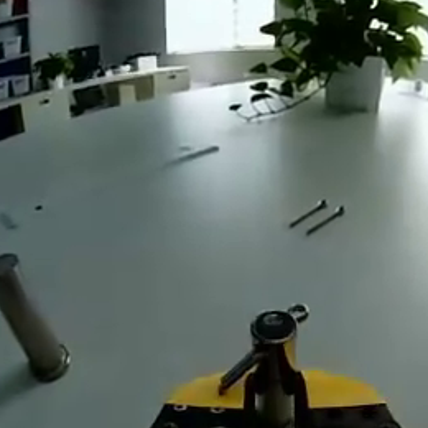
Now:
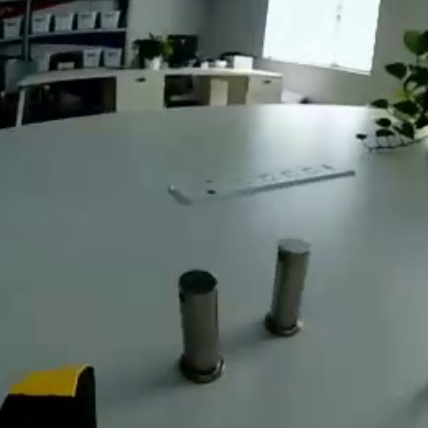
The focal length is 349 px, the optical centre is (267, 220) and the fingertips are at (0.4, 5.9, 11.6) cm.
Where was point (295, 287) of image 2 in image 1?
[25, 322]
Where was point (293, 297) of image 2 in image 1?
[33, 334]
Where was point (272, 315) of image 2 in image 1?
[28, 357]
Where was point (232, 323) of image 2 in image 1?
[2, 367]
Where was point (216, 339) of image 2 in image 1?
out of view
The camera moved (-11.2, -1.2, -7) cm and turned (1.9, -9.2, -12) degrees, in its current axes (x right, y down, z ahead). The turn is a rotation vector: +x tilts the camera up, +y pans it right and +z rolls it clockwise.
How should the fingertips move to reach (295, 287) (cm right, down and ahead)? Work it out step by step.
Same point in image 1: (25, 322)
Lens distortion: too large to triangulate
Estimated depth: about 20.8 cm
Right of the camera = (x - centre x) * depth / focal length = (295 - 267) * 20.8 / 349 = 1.7 cm
Down from the camera = (y - centre y) * depth / focal length = (287 - 220) * 20.8 / 349 = 4.0 cm
From the fingertips = (right, down, depth) - fingertips = (1.7, 4.0, 20.8) - (0.4, 5.9, 11.6) = (1.3, -1.9, 9.2) cm
Between the fingers? no
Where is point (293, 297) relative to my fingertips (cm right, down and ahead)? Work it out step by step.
Same point in image 1: (33, 334)
Lens distortion: too large to triangulate
Estimated depth: about 21.1 cm
Right of the camera = (x - centre x) * depth / focal length = (293 - 267) * 21.1 / 349 = 1.6 cm
Down from the camera = (y - centre y) * depth / focal length = (297 - 220) * 21.1 / 349 = 4.7 cm
From the fingertips = (right, down, depth) - fingertips = (1.6, 4.7, 21.1) - (0.4, 5.9, 11.6) = (1.2, -1.2, 9.5) cm
Between the fingers? no
